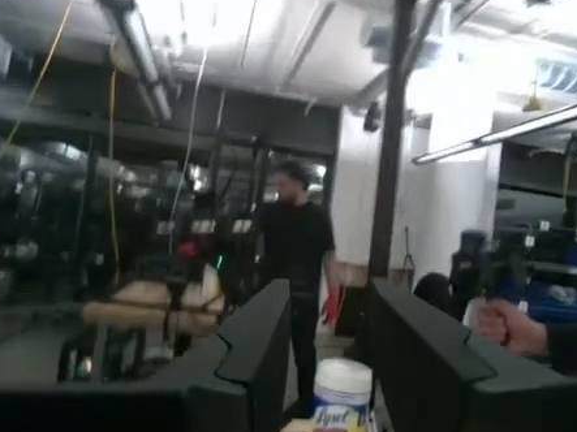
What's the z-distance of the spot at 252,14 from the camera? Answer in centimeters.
361.8
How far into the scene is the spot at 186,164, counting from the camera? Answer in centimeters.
505.4
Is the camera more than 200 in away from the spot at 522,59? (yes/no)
no
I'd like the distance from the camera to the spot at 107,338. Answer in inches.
80.8
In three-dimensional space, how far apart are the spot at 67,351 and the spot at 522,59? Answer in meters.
3.847
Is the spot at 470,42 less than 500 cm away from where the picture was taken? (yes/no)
yes
